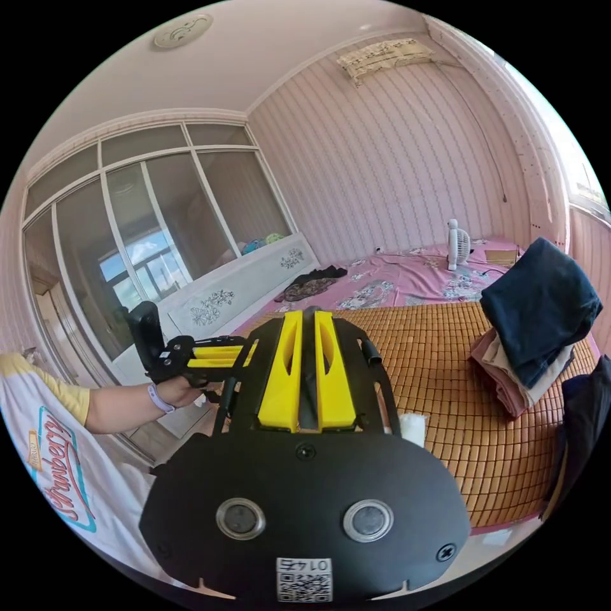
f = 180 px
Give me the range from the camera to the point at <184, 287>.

41.8 inches

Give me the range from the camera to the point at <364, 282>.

46.5 inches

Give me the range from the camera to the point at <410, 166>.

40.3 inches

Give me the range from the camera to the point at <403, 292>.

33.8 inches

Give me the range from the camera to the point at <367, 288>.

42.5 inches

